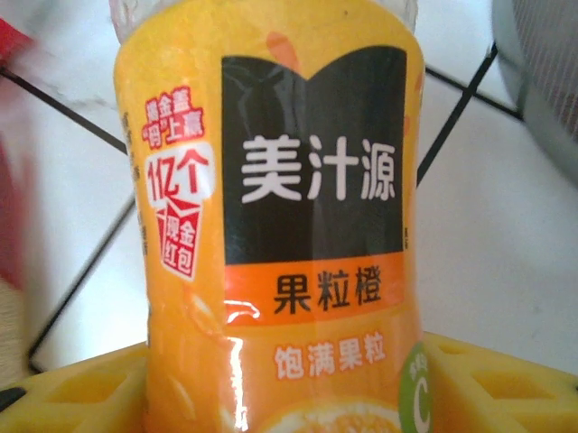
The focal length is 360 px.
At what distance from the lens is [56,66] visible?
0.567ft

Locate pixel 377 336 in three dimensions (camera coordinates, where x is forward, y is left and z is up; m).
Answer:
(0.061, -0.015, -0.020)

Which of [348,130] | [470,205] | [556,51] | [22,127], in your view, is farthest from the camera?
[22,127]

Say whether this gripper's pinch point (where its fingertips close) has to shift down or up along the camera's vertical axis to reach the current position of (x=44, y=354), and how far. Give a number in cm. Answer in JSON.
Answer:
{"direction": "down", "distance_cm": 2.3}

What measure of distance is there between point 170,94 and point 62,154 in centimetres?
13.6

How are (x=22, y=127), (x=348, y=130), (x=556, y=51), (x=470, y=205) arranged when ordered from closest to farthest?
1. (x=348, y=130)
2. (x=556, y=51)
3. (x=470, y=205)
4. (x=22, y=127)

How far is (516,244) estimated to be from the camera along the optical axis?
0.14m

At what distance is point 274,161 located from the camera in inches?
2.27

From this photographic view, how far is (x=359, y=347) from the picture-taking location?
0.195 feet

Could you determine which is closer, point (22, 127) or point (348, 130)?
point (348, 130)

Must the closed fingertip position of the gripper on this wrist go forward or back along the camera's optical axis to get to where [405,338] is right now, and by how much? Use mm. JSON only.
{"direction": "back", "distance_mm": 27}

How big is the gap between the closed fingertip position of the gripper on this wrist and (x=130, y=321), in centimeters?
9.0

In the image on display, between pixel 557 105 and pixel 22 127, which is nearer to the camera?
pixel 557 105

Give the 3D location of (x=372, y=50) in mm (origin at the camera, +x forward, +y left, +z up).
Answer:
(63, -15, 30)

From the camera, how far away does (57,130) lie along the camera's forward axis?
16.7cm

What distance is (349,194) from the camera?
0.06m

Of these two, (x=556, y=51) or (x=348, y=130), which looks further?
(x=556, y=51)

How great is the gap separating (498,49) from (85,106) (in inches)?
7.41

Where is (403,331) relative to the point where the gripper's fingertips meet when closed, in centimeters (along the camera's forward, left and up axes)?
(-2.8, -1.9, 1.4)

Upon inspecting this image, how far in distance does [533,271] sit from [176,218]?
140 millimetres

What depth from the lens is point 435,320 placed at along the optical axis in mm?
139

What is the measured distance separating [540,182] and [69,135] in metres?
0.21

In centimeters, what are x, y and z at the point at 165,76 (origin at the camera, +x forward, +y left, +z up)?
(6.0, 2.1, 2.4)

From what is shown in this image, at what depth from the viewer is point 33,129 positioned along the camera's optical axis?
0.17 meters

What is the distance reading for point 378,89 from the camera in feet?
0.21

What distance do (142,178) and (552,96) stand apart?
0.14m

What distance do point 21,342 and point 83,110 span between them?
0.10 m
